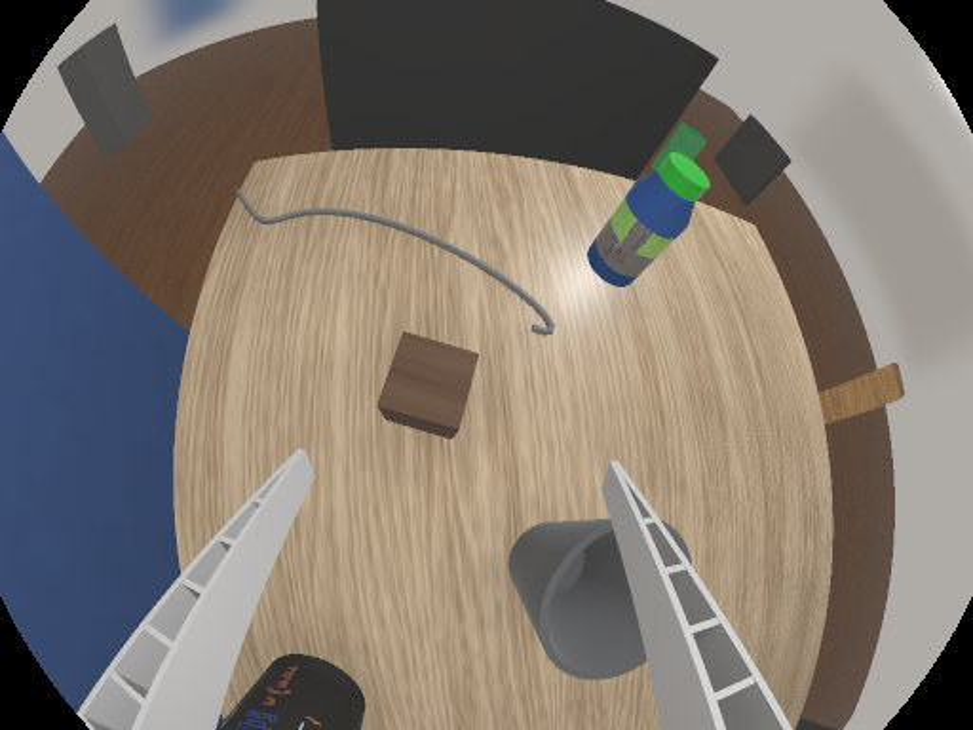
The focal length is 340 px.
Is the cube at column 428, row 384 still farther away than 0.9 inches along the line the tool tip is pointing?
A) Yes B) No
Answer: A)
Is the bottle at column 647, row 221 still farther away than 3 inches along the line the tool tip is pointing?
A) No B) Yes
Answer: B)
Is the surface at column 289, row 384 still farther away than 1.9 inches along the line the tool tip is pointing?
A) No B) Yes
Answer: B)
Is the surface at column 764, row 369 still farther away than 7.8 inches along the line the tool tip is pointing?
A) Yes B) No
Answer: B)
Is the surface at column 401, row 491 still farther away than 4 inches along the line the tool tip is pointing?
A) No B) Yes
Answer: A)
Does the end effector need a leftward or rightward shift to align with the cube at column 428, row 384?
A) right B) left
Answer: B)
